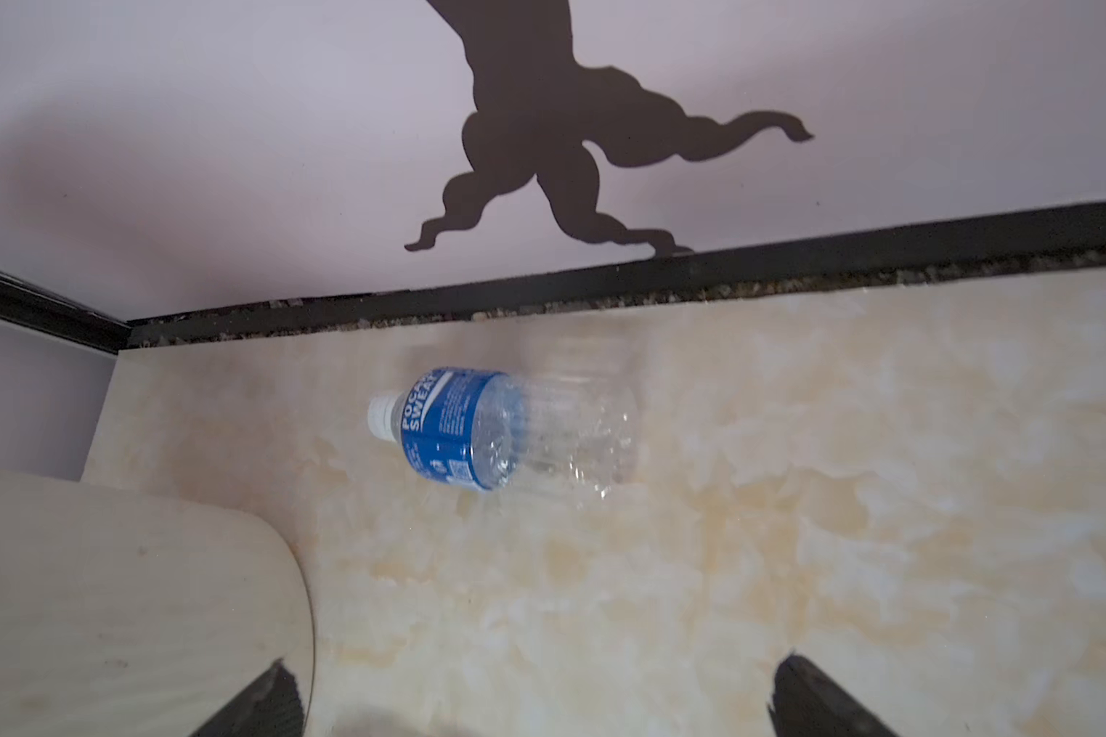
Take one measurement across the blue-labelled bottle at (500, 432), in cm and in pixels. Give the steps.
Physical size ≈ 6.3 cm
Edge pixels: (497, 488), (505, 373)
Size in pixels = √((505 - 497)² + (488 - 373)²) = 115 px
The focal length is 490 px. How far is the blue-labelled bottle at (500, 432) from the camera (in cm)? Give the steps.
Distance = focal length · physical size / size in pixels = 490 · 6.3 / 115 = 26.8 cm
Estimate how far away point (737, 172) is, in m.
0.26
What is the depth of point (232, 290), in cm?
46.4
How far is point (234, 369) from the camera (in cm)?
44.7
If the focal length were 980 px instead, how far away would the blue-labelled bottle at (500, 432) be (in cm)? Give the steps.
Distance = focal length · physical size / size in pixels = 980 · 6.3 / 115 = 53.7 cm
